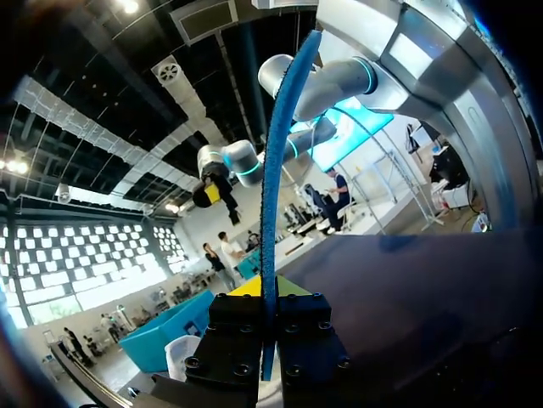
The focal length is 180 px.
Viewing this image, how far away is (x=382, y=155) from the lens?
2.676 m

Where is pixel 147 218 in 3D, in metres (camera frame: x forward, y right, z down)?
(6.791, -5.604, 0.447)

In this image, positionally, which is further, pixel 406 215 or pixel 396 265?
pixel 406 215

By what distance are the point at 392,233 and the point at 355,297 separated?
2299mm

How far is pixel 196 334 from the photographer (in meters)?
0.416

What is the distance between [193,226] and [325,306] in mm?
7745

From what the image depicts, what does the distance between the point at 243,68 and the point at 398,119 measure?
3908mm

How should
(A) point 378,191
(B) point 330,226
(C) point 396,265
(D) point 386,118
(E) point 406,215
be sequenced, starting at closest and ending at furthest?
(C) point 396,265 < (D) point 386,118 < (E) point 406,215 < (A) point 378,191 < (B) point 330,226

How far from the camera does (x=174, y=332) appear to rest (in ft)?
1.138

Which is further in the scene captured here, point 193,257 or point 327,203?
point 193,257

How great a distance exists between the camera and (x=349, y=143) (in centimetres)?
165.6

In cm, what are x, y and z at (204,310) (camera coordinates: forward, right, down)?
(54.3, -23.6, 37.0)

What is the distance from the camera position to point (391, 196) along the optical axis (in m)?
2.649

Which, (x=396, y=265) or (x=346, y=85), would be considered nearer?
(x=396, y=265)

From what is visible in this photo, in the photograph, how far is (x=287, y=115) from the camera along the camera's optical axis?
0.215ft

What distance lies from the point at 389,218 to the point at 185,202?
7410mm

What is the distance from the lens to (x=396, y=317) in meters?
0.167

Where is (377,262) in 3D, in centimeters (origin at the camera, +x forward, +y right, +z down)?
(35.7, 25.3, 12.8)

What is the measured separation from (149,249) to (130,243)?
3.095ft

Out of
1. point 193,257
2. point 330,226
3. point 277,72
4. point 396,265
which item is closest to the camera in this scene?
point 396,265

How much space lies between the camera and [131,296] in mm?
4302

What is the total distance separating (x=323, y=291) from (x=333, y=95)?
0.479 meters

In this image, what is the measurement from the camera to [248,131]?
623.2 cm
